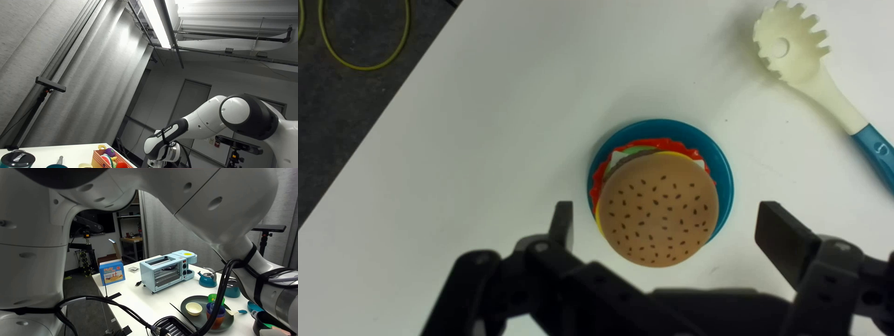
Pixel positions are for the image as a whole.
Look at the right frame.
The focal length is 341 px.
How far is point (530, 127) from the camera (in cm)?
25.2
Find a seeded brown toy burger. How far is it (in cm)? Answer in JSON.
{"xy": [658, 209], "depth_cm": 18.2}
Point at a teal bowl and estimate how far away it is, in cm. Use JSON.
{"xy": [712, 149], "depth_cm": 22.4}
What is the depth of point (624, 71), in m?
0.23
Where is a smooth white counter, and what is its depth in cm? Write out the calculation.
Pixel: (521, 117)
Edge pixels: (337, 178), (838, 128)
Apparent span = sqrt((838 - 337)^2 + (178 - 128)^2) = 503 px
Physical span: about 37.8 cm
Distance = focal length * physical span / apparent span = 341 * 37.8 / 503 = 25.6 cm
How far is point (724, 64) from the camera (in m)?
0.23
